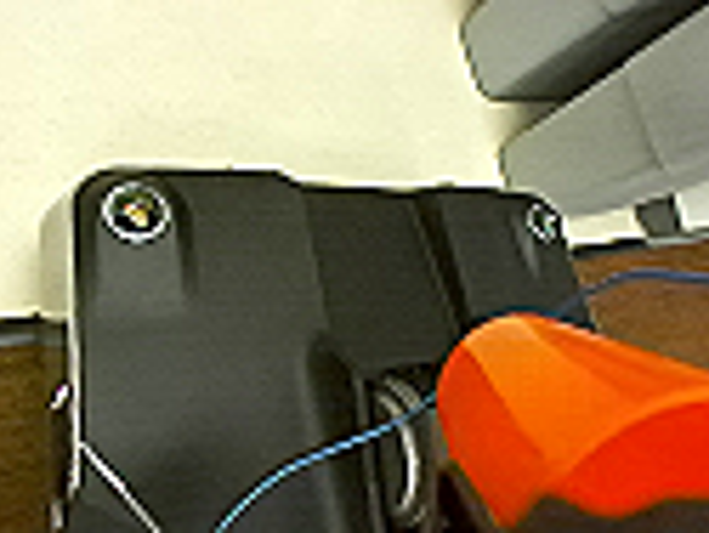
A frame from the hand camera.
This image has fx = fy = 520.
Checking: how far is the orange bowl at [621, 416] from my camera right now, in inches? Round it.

Approx. 5 inches

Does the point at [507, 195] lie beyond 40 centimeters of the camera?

Yes

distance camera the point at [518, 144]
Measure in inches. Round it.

Approx. 40 inches

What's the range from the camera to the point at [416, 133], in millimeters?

Approx. 970 millimeters

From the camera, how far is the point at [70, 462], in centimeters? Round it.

Approx. 41 centimeters

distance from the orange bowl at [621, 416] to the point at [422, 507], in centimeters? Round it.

Approx. 34 centimeters

